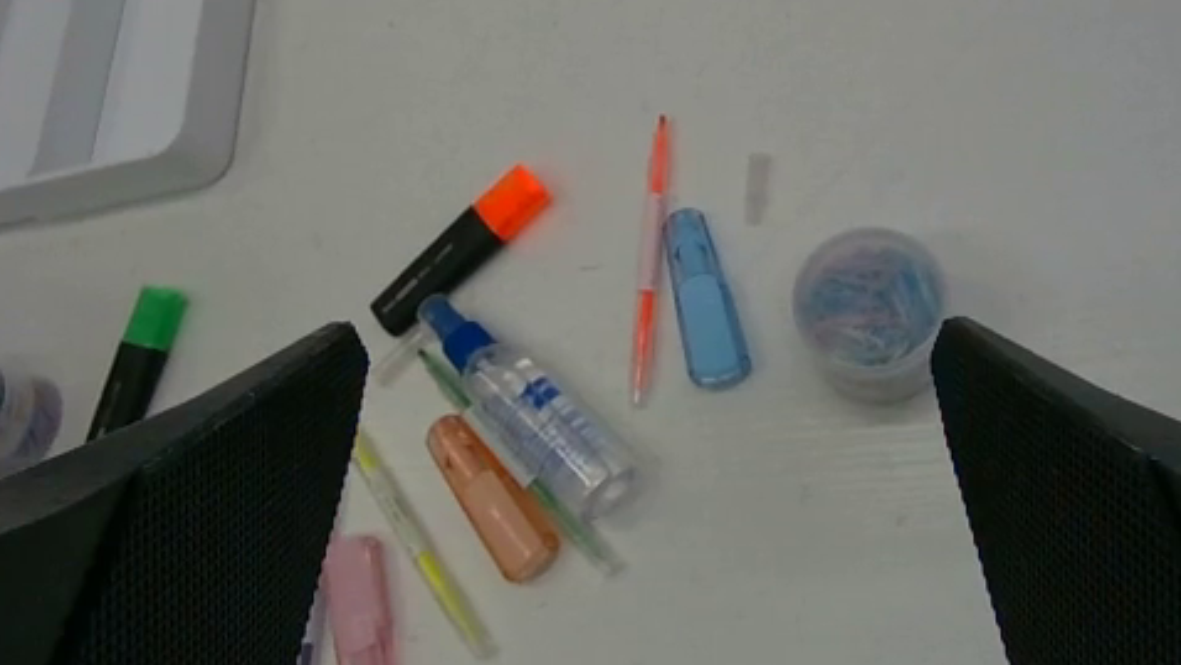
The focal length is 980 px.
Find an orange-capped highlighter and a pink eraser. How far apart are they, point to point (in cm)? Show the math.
Orange-capped highlighter: at (460, 245), depth ≈ 47.9 cm
Pink eraser: at (361, 639), depth ≈ 41.9 cm
Offset across the image ≈ 17.1 cm
Depth offset = 47.9 - 41.9 = 6.0 cm
Straight-line distance = √(offset across the image² + depth offset²) = √(17.1² + 6.0²) = 18.1 cm
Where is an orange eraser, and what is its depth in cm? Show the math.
Location: (492, 500)
Edge pixels: (443, 418), (543, 575)
Size in pixels = √((543 - 443)² + (575 - 418)²) = 186 px
Physical size ≈ 8.6 cm
Distance = focal length · physical size / size in pixels = 980 · 8.6 / 186 = 45.3 cm
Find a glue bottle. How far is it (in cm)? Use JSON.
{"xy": [532, 409], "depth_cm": 42.4}
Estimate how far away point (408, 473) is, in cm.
45.6
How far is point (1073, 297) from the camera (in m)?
0.402
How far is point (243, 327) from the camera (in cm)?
51.7
